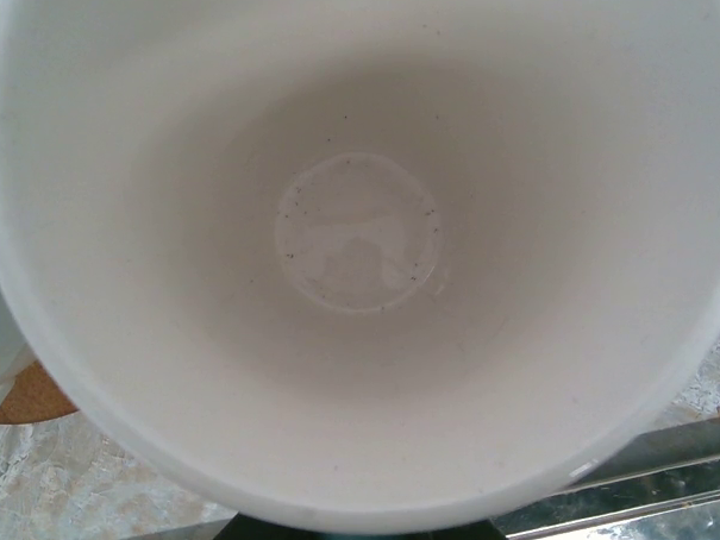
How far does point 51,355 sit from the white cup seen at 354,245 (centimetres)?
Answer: Roughly 10.2 cm in a straight line.
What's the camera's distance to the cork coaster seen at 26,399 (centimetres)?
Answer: The camera is 14.6 cm from the cork coaster seen at 26,399.
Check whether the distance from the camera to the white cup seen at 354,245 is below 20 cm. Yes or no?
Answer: Yes
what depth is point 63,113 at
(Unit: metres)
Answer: 0.063 m.
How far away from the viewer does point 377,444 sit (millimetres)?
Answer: Around 62 mm.
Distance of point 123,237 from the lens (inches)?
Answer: Close to 2.9 in.
